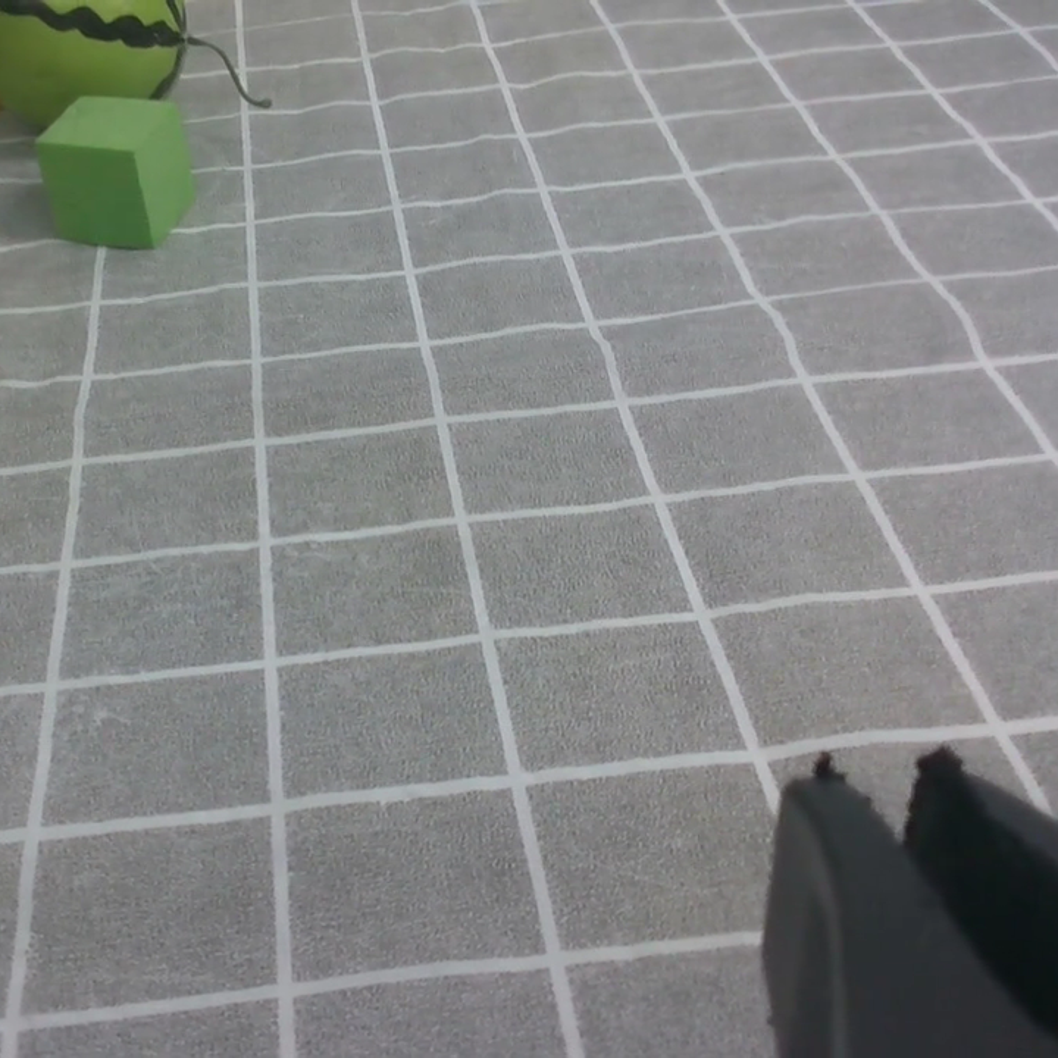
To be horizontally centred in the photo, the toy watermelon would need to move right.
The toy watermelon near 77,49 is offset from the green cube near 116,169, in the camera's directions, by 20mm left, 52mm up and 39mm forward.
